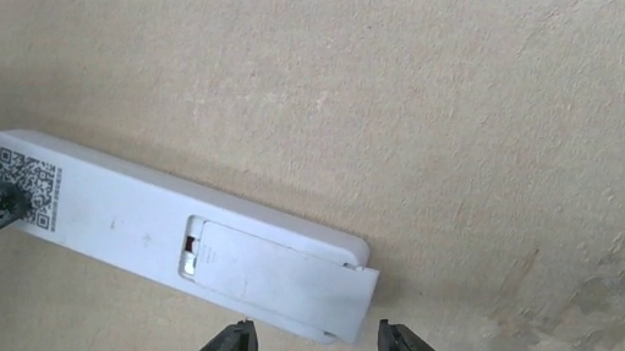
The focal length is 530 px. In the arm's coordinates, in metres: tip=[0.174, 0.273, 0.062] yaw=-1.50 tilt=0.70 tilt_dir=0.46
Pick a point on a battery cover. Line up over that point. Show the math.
Battery cover: at (285, 275)
Spot straight below the gripper: (345, 303)
Gap right in the image ~ -0.020 m
Gap up in the image ~ 0.008 m
Image right, in the arm's axes = (cos(yaw), sin(yaw)) = (cos(-1.50), sin(-1.50)) = (0.071, -0.997)
Image up, in the arm's axes = (-sin(yaw), cos(yaw)) = (0.997, 0.071)
Move = gap right * image right + gap up * image up = -0.020 * (0.071, -0.997) + 0.008 * (0.997, 0.071) = (0.007, 0.021) m
Goal = tip + move = (0.174, 0.273) + (0.007, 0.021) = (0.181, 0.294) m
Distance to move = sqrt(0.007**2 + 0.021**2) = 0.022 m
Lined up before moving (within 0.02 m)? 0.022 >= 0.02, so no
